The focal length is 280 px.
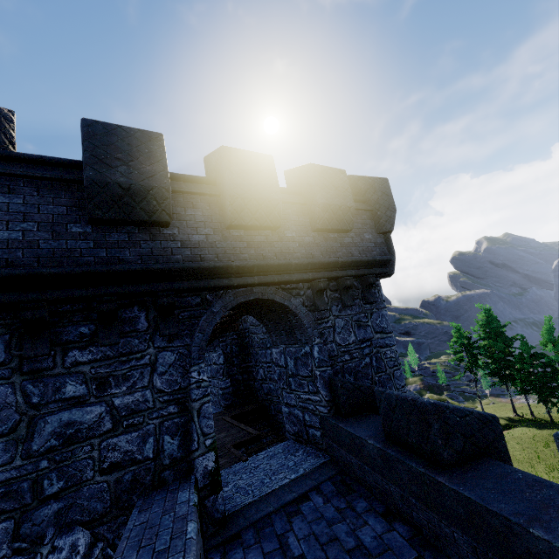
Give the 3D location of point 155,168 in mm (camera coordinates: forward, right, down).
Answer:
(5305, -2346, -2114)

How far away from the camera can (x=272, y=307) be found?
7547mm

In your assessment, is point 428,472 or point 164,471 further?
point 164,471

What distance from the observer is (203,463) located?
17.1ft

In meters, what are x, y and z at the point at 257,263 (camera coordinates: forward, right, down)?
(6.47, -0.52, -0.37)

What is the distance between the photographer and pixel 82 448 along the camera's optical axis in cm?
457

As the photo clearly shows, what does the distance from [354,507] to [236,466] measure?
351 centimetres

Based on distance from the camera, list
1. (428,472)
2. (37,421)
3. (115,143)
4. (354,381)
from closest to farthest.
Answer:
(428,472) → (37,421) → (115,143) → (354,381)

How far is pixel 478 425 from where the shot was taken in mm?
4148

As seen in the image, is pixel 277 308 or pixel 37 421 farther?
pixel 277 308

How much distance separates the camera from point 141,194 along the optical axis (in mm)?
5121

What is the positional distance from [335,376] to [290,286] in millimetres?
2705

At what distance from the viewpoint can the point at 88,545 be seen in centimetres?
426

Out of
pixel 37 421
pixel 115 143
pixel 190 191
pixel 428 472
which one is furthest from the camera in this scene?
pixel 190 191

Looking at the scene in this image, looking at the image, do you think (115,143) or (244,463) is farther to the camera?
(244,463)

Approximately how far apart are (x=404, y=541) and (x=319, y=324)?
14.7ft

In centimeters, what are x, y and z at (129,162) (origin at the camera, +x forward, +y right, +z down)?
(508, -272, -212)

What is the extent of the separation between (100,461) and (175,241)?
4038 millimetres

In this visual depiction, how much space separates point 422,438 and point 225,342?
445 inches

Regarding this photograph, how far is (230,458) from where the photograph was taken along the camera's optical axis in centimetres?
788

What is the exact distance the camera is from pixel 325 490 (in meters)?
5.70

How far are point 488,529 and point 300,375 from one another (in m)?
5.03

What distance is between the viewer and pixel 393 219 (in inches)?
355
